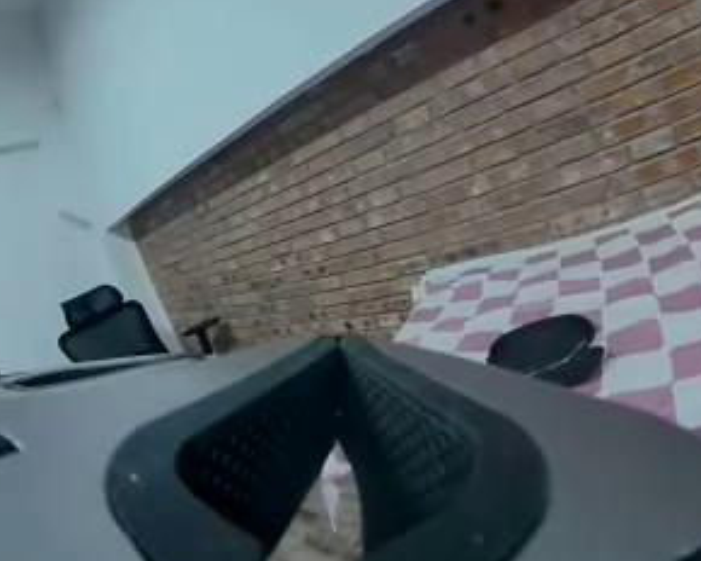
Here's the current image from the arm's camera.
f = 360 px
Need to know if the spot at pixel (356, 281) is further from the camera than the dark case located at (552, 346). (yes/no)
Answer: yes
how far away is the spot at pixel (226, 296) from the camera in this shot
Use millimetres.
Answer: It's 1826 mm away.
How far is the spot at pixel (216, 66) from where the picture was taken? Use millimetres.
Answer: About 1048 mm.
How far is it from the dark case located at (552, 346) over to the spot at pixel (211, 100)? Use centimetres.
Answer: Roughly 122.6 cm.
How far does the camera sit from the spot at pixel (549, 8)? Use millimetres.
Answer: 620 mm, roughly.
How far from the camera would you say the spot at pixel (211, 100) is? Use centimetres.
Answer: That's 112.4 cm.
